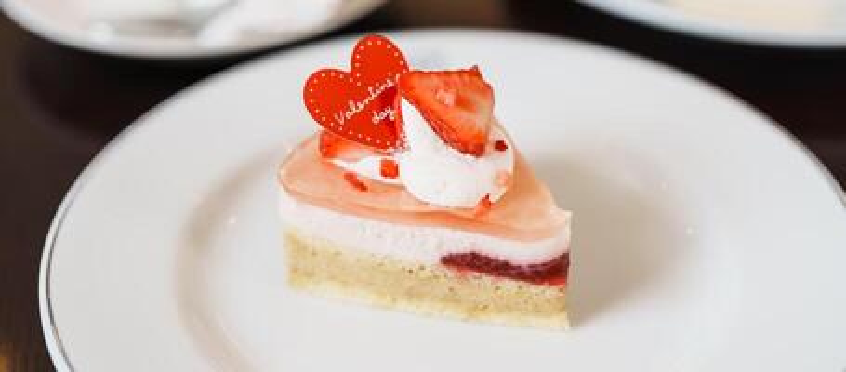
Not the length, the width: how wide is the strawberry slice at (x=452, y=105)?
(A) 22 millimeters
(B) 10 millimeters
A
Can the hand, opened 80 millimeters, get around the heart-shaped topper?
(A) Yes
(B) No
A
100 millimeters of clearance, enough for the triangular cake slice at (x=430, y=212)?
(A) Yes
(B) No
A
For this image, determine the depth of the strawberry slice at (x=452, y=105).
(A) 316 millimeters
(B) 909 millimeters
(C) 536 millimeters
C
